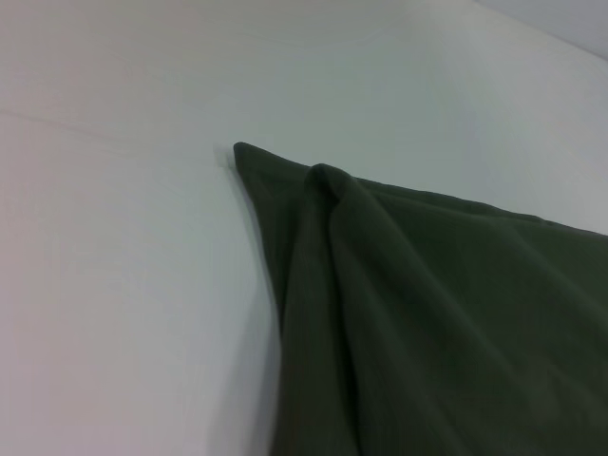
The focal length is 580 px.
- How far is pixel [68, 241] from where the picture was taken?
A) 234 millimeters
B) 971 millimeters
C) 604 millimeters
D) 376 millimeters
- A
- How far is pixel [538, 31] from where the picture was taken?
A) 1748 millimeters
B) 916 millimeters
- B
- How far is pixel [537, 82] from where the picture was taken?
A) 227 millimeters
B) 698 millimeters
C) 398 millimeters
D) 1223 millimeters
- B
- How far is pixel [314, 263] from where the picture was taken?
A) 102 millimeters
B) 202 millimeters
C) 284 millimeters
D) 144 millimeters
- C
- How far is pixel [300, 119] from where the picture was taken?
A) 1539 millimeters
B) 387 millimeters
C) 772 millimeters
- B
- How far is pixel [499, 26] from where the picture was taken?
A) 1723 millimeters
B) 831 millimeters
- B
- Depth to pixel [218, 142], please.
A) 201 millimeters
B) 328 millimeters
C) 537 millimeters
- B
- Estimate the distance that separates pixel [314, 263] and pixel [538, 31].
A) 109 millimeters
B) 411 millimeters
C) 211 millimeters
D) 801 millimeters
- D
